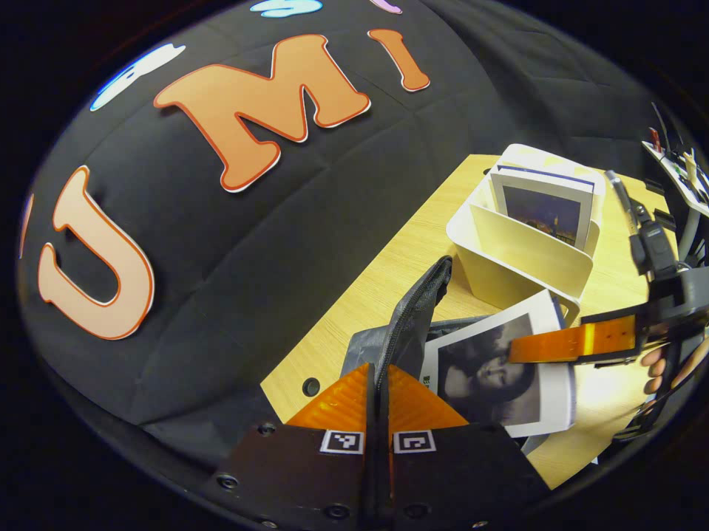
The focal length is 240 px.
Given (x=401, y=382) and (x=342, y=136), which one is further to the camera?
(x=342, y=136)

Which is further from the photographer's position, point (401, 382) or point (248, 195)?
point (248, 195)

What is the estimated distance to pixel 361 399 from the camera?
9.5cm

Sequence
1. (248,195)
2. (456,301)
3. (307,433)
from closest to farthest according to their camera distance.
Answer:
(307,433) → (248,195) → (456,301)

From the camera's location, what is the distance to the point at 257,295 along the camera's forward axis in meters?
0.474

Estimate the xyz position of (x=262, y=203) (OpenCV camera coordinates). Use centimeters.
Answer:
(-17.1, -13.0, 40.1)

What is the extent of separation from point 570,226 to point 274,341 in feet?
2.279

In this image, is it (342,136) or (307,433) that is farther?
(342,136)

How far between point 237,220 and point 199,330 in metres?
0.274

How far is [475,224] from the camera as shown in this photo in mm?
405

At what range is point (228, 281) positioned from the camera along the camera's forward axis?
1.368 ft

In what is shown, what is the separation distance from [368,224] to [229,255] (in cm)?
35.5

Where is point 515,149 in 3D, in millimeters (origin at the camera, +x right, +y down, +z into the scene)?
(393, -336, 419)

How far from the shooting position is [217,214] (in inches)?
13.83

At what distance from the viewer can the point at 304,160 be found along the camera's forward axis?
16.30 inches

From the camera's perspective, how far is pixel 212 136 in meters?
0.278

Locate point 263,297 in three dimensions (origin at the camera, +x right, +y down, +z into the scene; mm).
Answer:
(-201, 80, 489)

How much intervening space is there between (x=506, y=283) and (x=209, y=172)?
20.62 inches

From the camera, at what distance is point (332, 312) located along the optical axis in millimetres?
630

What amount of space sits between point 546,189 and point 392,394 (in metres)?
0.371

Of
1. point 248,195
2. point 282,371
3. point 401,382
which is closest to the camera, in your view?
point 401,382

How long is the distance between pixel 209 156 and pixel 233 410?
74.4 cm

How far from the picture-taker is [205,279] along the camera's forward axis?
383 mm
